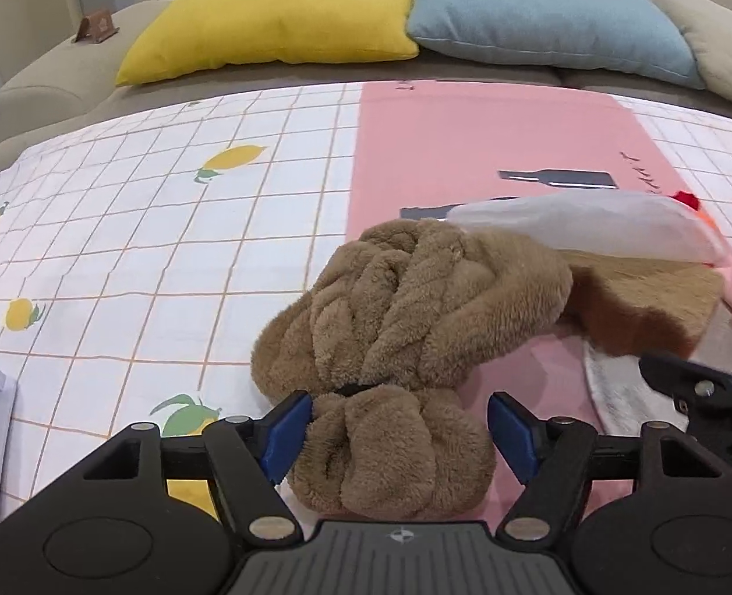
In terms of distance to the camera, between the spot at (563, 125) and the brown knotted plush near (417, 312) the larger belongs to the spot at (563, 125).
For the checked cloth near (167, 236) versus the spot at (426, 321), closer to the camera is the spot at (426, 321).
The straight-line distance between the checked cloth near (167, 236) and the spot at (509, 90) is 36.5 centimetres.
Comparing the spot at (509, 90) and the spot at (89, 259), the more distant object is the spot at (509, 90).
The spot at (148, 195) is at a depth of 33.0 centimetres.
In camera coordinates, the spot at (184, 121) has a depth of 42.0 centimetres.
